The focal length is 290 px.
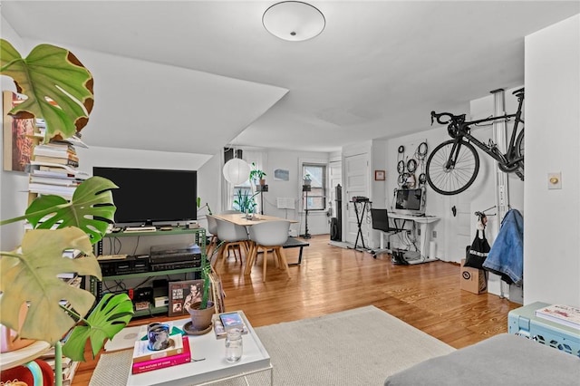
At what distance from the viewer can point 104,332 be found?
0.82 m

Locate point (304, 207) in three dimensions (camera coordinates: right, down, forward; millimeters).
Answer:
(403, 403, 7883)

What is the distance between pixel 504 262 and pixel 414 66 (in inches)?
80.5

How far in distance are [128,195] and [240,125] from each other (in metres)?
1.54

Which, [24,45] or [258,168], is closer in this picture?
[24,45]

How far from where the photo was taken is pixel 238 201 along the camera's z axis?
681cm

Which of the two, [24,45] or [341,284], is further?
[341,284]

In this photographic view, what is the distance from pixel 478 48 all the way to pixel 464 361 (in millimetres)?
2269

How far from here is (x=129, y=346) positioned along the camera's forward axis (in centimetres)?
218

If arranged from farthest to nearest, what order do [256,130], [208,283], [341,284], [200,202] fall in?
1. [200,202]
2. [256,130]
3. [341,284]
4. [208,283]

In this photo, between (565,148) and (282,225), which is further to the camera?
(282,225)

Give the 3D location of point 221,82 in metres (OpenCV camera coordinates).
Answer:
(-0.66, -1.07, 2.82)

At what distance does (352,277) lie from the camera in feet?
13.0

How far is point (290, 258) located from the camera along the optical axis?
201 inches

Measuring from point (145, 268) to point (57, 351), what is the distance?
213cm

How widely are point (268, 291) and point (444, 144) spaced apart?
2.80m

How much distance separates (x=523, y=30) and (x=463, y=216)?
3.17m

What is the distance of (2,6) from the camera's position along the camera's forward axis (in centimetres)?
169

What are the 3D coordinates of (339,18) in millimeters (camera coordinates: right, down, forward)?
(314, -1108, 1859)

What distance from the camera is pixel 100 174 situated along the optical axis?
2.72 meters

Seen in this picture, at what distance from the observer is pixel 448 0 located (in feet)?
5.59

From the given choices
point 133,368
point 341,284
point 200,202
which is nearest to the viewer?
point 133,368

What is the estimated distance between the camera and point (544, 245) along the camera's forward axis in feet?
6.75
